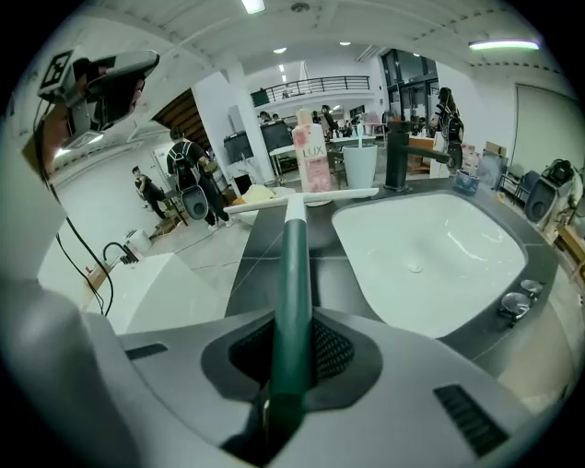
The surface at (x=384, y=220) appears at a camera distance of 10 in.
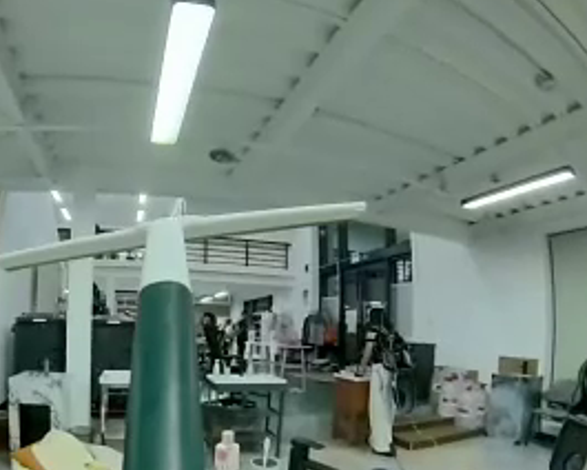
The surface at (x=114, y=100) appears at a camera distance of 91 in.
